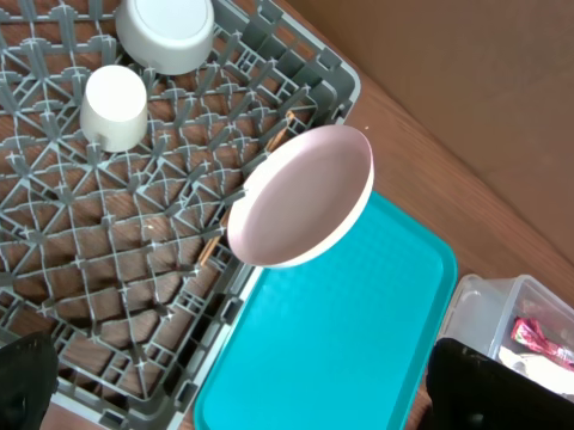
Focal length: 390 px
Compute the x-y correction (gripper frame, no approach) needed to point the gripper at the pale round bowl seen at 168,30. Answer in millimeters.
Left 84 millimeters / up 68 millimeters.

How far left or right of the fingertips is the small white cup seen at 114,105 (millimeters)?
Left 125 millimeters.

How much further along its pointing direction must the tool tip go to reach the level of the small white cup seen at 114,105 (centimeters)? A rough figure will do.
About 31 centimeters.

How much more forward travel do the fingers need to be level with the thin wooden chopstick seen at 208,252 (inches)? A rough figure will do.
About 14 inches.

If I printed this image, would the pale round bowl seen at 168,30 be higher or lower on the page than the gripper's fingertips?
Higher.

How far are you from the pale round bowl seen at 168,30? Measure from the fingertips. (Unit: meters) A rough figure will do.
About 0.42 meters.

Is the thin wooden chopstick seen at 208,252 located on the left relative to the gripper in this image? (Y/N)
Y.

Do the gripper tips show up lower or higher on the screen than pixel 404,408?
Higher.

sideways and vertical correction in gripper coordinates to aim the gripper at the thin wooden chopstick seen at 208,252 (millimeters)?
Left 45 millimeters / down 186 millimeters.

